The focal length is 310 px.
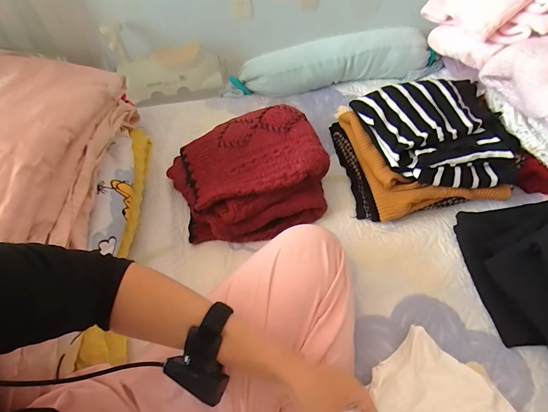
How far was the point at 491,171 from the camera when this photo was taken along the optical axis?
54.7 centimetres

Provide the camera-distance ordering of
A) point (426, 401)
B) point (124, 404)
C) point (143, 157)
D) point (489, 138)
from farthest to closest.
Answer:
point (143, 157), point (489, 138), point (426, 401), point (124, 404)

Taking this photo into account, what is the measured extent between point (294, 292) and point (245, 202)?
0.208 metres

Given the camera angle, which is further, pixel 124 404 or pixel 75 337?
pixel 75 337

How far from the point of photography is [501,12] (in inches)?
23.07

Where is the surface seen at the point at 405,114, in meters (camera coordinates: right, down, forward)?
(0.245, -0.170, 0.582)

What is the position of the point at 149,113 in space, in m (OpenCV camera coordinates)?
(-0.315, -0.236, 0.795)

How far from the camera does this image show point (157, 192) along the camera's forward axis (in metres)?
0.676

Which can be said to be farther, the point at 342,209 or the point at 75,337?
the point at 342,209

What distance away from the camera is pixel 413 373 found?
0.424 metres

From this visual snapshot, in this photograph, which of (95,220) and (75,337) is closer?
(75,337)

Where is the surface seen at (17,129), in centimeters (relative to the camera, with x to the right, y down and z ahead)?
(-37.6, -11.2, 45.9)

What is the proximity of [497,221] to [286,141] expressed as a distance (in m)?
0.402

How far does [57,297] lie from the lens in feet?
0.911

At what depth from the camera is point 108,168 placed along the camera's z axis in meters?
0.571

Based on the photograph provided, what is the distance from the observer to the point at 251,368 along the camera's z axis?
1.043ft

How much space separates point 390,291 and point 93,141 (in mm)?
572

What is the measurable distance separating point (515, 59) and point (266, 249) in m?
0.557

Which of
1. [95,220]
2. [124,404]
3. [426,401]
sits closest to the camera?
[124,404]

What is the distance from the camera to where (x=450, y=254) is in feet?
1.802

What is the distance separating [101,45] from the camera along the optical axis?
0.741 metres

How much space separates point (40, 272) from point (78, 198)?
0.819ft

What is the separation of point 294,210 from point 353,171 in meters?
0.168
